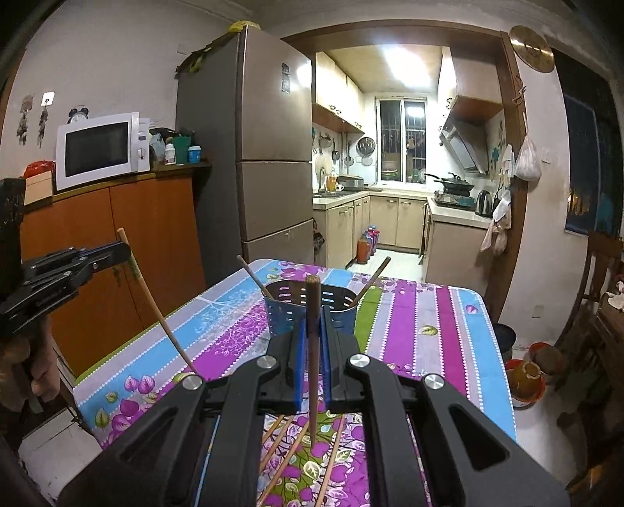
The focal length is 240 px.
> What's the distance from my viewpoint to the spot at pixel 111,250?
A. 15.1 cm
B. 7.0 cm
A
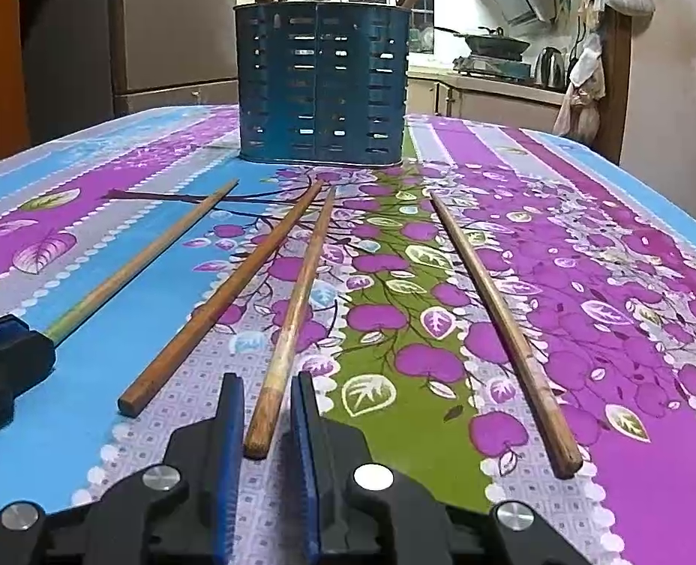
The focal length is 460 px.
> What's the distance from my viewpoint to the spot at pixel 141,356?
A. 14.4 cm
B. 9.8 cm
A
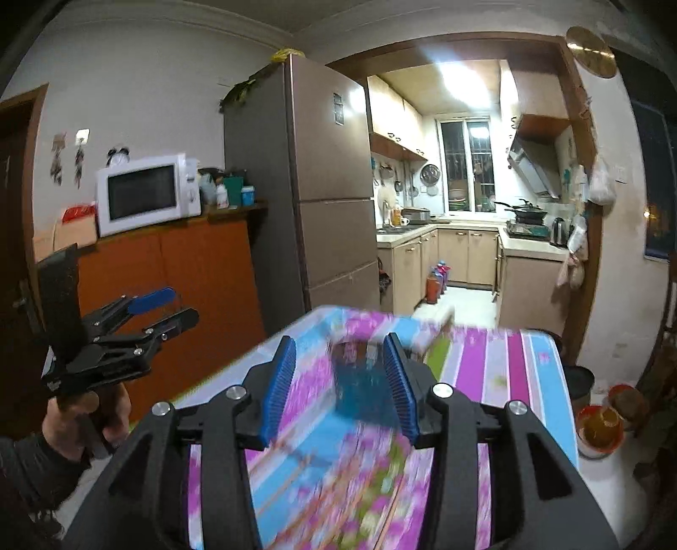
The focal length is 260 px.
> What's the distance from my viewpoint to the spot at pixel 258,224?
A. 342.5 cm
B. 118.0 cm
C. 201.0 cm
B
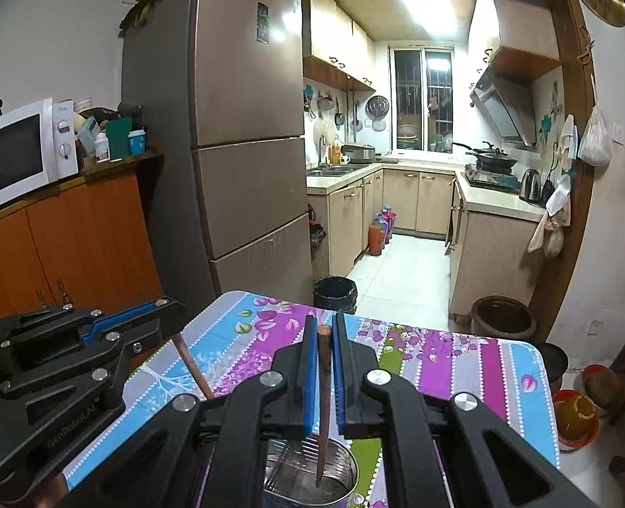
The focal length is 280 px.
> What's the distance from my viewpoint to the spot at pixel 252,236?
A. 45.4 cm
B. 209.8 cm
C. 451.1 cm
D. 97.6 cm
D
